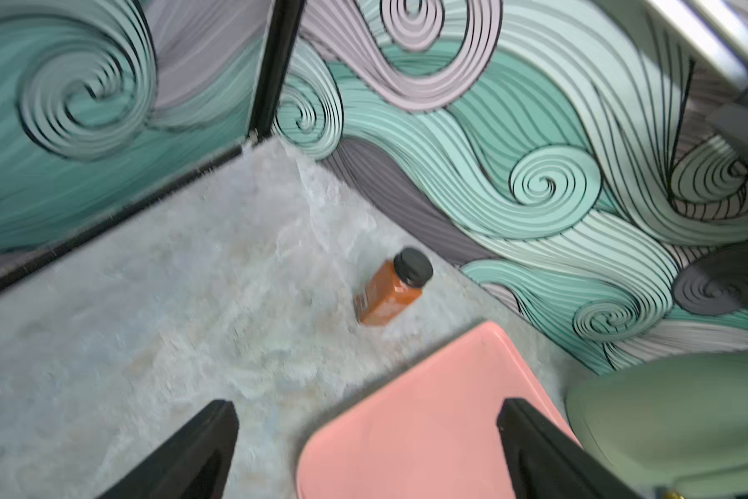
(1) Is 50 centimeters more than the distance from the fingertips to the pink tray seen at (412, 444)? Write 1 for yes and 0 for no.
Solution: 1
